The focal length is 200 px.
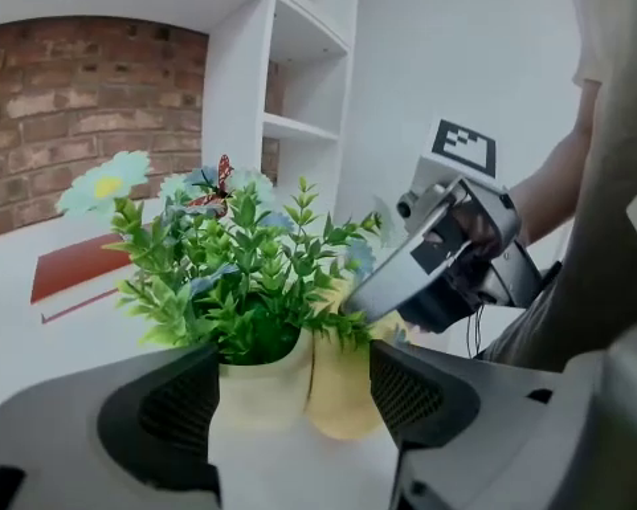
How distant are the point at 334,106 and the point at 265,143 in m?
0.285

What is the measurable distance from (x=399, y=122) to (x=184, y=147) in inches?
28.96

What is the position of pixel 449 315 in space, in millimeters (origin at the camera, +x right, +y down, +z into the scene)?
(119, 56, 164)

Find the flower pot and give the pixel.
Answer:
[262,390]

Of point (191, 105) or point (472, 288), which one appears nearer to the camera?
point (472, 288)

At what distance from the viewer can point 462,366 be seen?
5.5 centimetres

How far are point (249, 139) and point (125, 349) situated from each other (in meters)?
0.362

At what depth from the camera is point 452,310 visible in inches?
6.42

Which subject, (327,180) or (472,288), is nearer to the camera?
(472,288)

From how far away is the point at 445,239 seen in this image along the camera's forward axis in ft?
0.416

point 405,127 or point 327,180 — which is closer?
point 327,180

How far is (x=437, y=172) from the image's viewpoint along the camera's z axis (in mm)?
135

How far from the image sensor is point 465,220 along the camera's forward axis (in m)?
0.129

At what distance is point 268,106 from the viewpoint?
0.588 metres

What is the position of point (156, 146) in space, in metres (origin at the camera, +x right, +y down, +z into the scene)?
(-0.412, -0.280, 0.377)

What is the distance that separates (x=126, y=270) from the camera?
0.215 metres

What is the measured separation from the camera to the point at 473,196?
11.6 cm

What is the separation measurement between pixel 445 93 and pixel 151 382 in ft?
3.020
